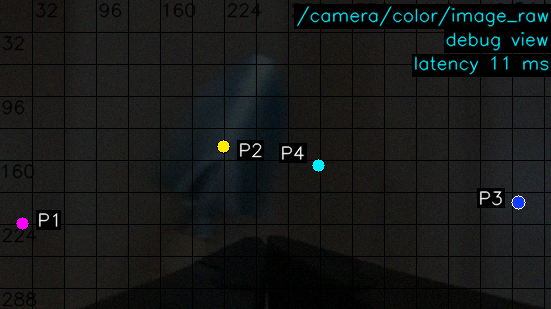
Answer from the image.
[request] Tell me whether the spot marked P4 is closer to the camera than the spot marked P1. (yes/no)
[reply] No.
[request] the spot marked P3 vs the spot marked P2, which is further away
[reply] The spot marked P3.
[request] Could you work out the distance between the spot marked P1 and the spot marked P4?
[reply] 0.125 metres.
